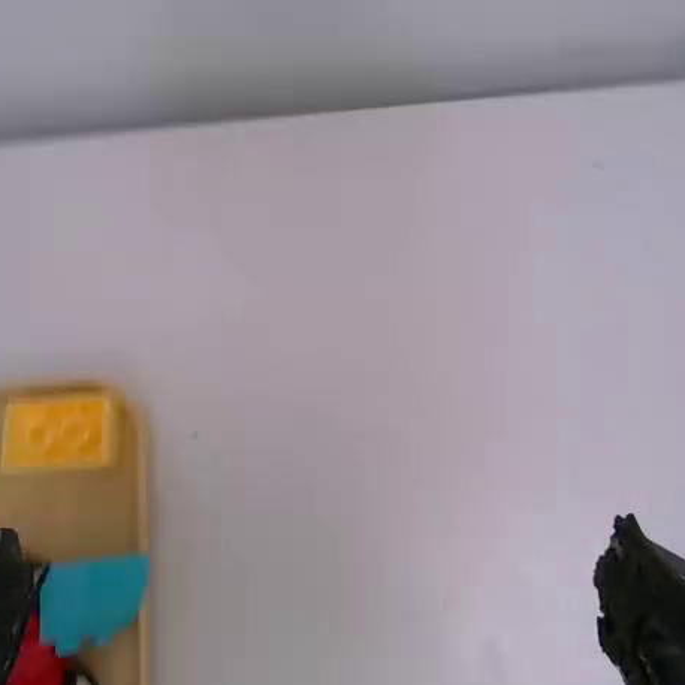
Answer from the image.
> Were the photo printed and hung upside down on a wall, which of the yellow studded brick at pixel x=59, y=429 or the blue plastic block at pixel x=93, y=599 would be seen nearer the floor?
the yellow studded brick
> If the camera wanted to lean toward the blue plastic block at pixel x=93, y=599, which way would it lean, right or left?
left
